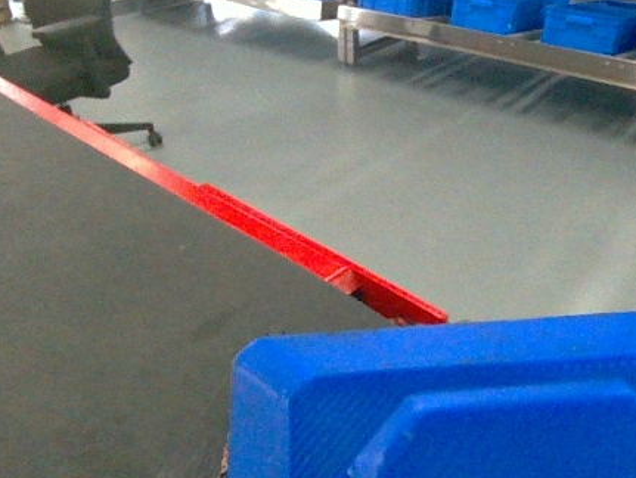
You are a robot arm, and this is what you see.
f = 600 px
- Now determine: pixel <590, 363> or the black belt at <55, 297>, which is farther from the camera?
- the black belt at <55, 297>
